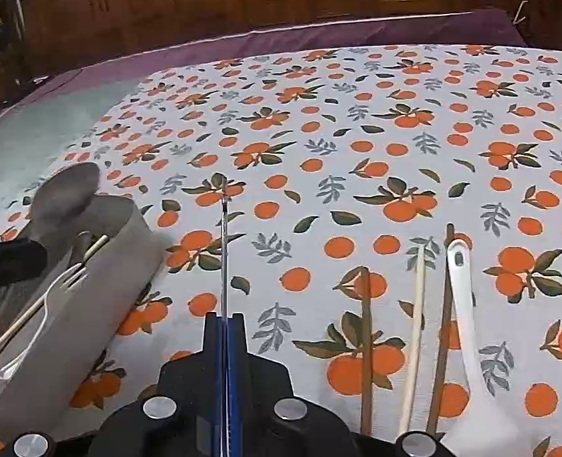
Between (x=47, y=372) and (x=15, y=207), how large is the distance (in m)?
0.353

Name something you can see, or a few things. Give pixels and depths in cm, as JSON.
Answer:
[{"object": "tray", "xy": [66, 376], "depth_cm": 23.2}, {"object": "white soup spoon", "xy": [485, 415], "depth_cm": 18.2}]

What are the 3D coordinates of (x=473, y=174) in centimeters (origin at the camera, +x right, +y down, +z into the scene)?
(16.6, -4.5, 32.3)

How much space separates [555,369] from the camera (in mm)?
187

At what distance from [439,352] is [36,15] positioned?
7.043ft

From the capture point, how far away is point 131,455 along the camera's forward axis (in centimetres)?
6.1

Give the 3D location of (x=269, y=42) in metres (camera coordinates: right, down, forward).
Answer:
(-0.020, -0.522, 1.075)

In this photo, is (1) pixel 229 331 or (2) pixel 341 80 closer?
(1) pixel 229 331

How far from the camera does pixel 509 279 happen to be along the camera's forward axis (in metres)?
0.240

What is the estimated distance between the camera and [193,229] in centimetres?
35.0

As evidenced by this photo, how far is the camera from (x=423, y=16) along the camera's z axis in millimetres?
994

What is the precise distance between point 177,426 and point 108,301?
0.218 m

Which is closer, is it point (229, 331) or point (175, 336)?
point (229, 331)

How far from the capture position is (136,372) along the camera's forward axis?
0.249 m

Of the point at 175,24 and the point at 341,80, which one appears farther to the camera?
the point at 175,24

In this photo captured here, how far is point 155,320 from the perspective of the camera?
0.918ft

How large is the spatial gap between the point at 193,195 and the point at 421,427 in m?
0.288

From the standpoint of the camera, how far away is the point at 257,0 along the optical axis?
3.944 feet
